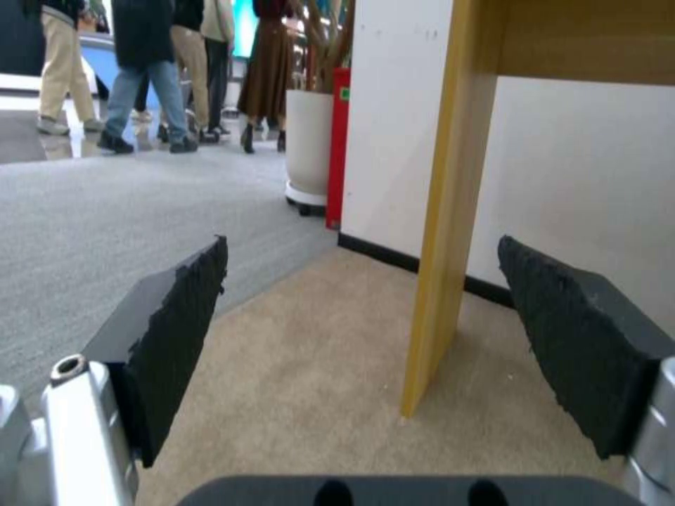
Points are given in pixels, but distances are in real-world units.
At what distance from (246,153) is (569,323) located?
3295 millimetres

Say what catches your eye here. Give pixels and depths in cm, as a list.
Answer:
- table leg [451,203]: 66.7 cm

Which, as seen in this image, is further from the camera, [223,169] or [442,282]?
[223,169]

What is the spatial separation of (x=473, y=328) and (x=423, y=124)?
565mm

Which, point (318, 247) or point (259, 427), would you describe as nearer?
point (259, 427)

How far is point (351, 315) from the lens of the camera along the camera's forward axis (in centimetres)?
104.1

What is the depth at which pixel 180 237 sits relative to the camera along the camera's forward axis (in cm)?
140.9

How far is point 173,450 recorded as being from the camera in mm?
607

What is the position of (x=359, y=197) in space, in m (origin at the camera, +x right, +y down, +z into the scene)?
(0.090, -0.177, 1.398)

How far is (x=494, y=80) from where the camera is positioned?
804mm

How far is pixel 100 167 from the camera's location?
2.16 meters

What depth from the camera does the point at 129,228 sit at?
1418mm

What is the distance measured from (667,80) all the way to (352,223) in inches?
38.48

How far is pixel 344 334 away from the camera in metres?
0.95

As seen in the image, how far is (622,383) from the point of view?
75 millimetres

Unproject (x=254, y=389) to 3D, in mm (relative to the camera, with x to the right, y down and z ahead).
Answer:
(-183, 222, 750)

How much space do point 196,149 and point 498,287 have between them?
2.73 m

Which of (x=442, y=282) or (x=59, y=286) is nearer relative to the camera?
(x=442, y=282)
